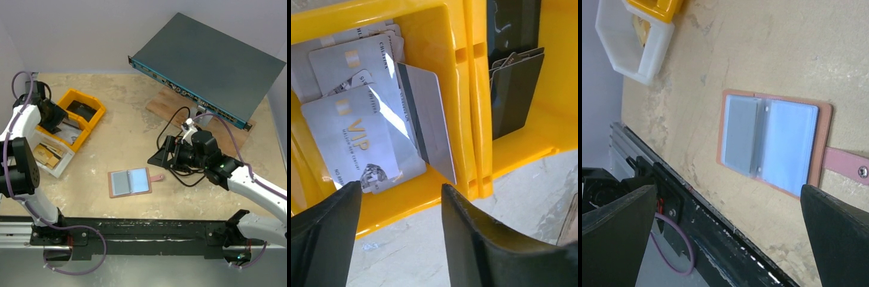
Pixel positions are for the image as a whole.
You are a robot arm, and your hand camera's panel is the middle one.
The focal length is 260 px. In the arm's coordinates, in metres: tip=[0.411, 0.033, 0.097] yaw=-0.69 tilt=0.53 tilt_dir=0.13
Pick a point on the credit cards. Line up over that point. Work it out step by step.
Credit cards: at (362, 134)
Spot straight below the gripper: (371, 141)
Error right in the picture ≈ -0.007 m
Error up in the picture ≈ 0.006 m
Picture right, in the arm's axes = (cos(yaw), sin(yaw)) = (cos(-0.69), sin(-0.69)) = (0.771, -0.637)
Picture up, in the arm's axes = (-sin(yaw), cos(yaw)) = (0.637, 0.771)
Move = error right × picture right + error up × picture up = -0.007 × (0.771, -0.637) + 0.006 × (0.637, 0.771) = (-0.002, 0.009) m
Target = tip + move = (0.411, 0.033) + (-0.002, 0.009) = (0.409, 0.042) m
Distance to move = √((-0.002)² + 0.009²) = 0.009 m
Lined up before the move (within 0.02 m)? 0.009 < 0.02, so yes
